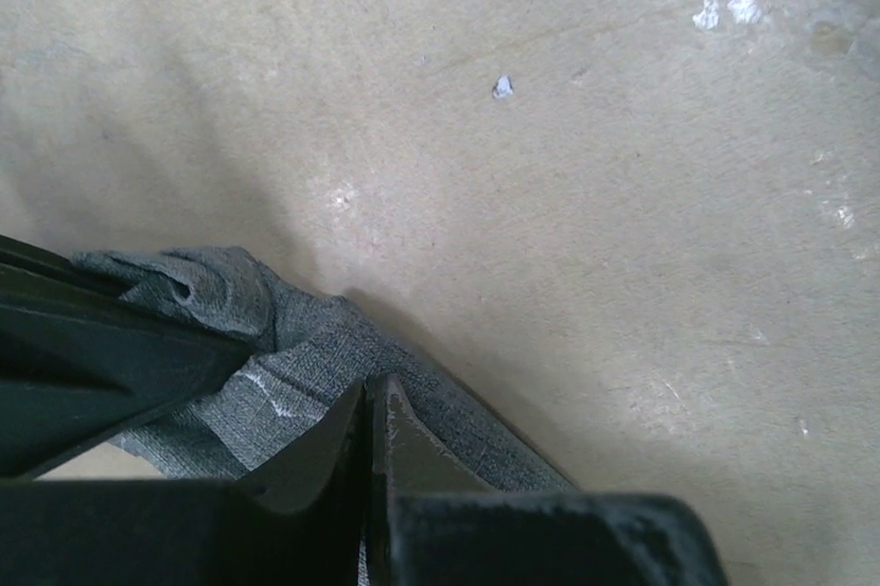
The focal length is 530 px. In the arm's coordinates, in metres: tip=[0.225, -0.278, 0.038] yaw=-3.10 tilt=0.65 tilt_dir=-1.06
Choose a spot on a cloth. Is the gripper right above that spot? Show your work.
Cloth: at (322, 347)
Going straight down, the gripper lands at: (398, 363)
Gap right in the image ≈ -0.023 m
Gap up in the image ≈ 0.005 m
Image right, in the arm's axes = (cos(yaw), sin(yaw)) = (cos(-3.10), sin(-3.10)) = (-0.999, -0.042)
Image up, in the arm's axes = (-sin(yaw), cos(yaw)) = (0.042, -0.999)
Move = gap right × image right + gap up × image up = -0.023 × (-0.999, -0.042) + 0.005 × (0.042, -0.999) = (0.023, -0.004) m
Goal = tip + move = (0.225, -0.278) + (0.023, -0.004) = (0.248, -0.282) m
Length of the move = √(0.023² + (-0.004)²) = 0.023 m
Lined up (within 0.02 m)? 0.023 ≥ 0.02, so no
